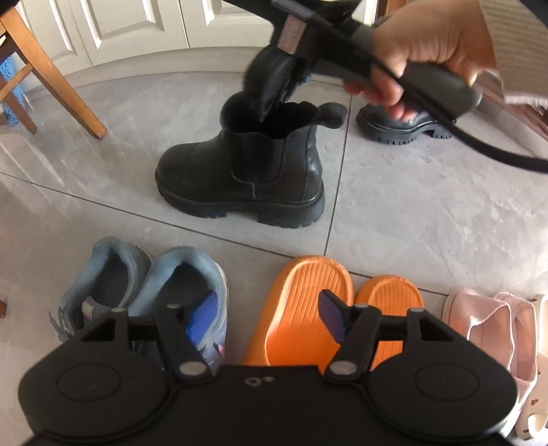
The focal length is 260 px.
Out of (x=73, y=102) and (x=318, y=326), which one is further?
(x=73, y=102)

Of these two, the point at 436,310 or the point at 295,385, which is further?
the point at 436,310

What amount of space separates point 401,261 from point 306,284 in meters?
0.138

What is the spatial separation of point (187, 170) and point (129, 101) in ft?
1.372

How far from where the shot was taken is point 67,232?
0.340m

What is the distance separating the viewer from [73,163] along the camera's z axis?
42.1cm

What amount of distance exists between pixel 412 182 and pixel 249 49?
1.450ft

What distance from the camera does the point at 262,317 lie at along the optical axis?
259mm

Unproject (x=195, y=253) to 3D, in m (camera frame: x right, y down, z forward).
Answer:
(-0.064, 0.016, 0.218)

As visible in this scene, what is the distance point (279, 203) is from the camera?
0.933 feet

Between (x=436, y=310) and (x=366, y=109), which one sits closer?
(x=436, y=310)

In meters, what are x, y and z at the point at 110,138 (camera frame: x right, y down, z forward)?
(-0.340, -0.207, 0.443)

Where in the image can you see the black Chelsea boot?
(240,172)

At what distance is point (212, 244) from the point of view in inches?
12.66

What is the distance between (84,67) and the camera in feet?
1.753

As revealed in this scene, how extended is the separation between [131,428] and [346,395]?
5.0 cm

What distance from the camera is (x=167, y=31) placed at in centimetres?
42.9

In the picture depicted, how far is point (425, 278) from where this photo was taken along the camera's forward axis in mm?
290
